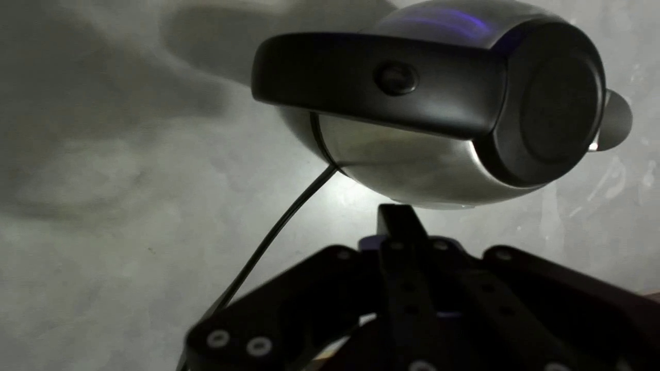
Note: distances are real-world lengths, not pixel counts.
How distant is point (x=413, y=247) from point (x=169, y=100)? 30.4 cm.
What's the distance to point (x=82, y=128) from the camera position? 34.3 cm.
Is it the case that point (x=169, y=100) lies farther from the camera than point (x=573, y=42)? Yes.
